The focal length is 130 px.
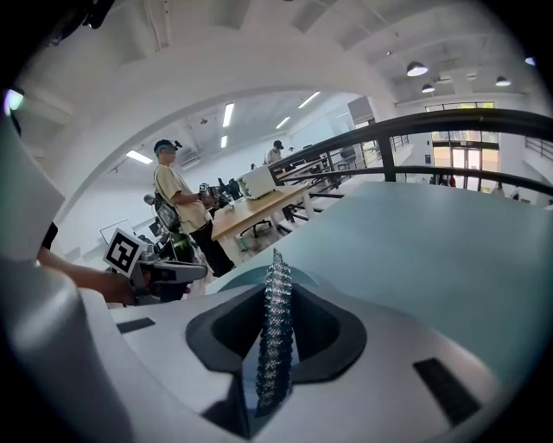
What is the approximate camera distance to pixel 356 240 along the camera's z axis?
29.2 cm

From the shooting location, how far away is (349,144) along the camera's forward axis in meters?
0.64

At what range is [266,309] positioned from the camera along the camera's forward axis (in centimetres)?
8.6

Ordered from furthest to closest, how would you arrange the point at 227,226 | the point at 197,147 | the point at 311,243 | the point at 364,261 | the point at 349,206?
the point at 197,147 → the point at 227,226 → the point at 349,206 → the point at 311,243 → the point at 364,261

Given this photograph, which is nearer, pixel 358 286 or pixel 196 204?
pixel 358 286

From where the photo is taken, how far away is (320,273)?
257 millimetres

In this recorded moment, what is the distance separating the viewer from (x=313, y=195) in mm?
1231

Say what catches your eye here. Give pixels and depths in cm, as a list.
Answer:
- scrubber (276, 303): 8.8 cm

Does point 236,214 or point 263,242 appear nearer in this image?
point 236,214

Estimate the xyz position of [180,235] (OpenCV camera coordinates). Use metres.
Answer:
(-0.952, 0.143, 1.088)

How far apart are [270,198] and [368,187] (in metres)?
0.74

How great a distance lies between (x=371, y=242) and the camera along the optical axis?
0.27 m

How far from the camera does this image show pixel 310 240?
14.60 inches

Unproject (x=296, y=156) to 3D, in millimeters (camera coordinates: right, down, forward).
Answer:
(165, -581, 1094)

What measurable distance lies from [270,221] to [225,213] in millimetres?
1385

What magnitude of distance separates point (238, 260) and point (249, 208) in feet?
1.43

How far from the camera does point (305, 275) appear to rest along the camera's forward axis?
22.7cm

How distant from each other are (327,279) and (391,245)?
0.16 meters
